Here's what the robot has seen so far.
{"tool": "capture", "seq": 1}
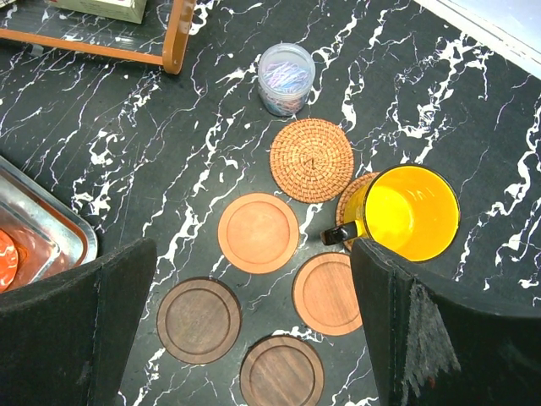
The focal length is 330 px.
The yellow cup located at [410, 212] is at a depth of thirty-seven centimetres.
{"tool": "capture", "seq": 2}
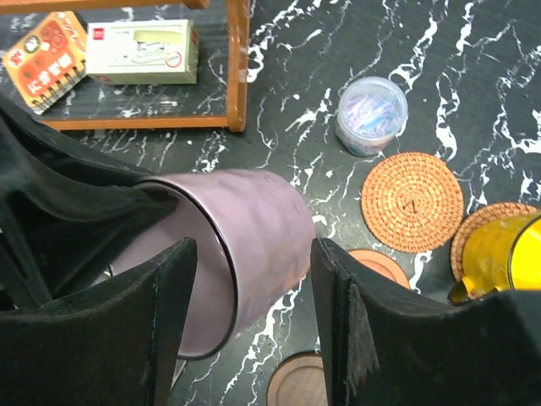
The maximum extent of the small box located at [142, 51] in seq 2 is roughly twelve centimetres.
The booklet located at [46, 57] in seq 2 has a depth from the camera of thirty-seven centimetres.
